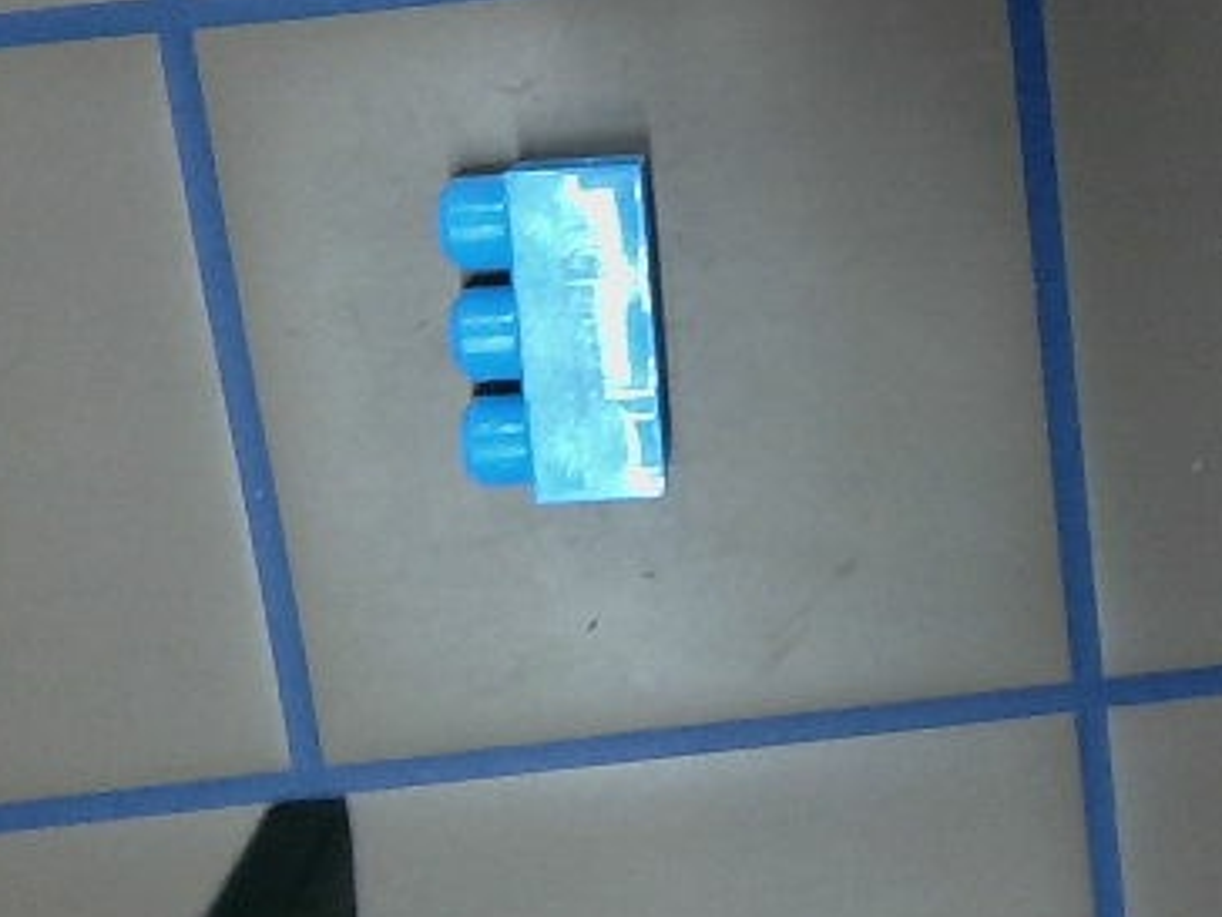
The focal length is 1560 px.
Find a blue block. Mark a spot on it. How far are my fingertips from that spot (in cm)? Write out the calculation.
Where the fingertips would meet: at (837, 827), depth ≈ 16.0 cm
Blue block: at (562, 428), depth ≈ 42.9 cm
Ahead = object depth - fingertip depth = 42.9 - 16.0 = 26.9 cm
Right of the fingertips ≈ -5.5 cm
Down from the fingertips ≈ -1.3 cm
Distance = sqrt(ahead^2 + right^2 + down^2) = sqrt(26.9^2 + (-5.5)^2 + (-1.3)^2) = 27.5 cm
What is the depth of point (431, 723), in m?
0.48
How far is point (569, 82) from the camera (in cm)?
44.5
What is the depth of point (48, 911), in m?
0.48
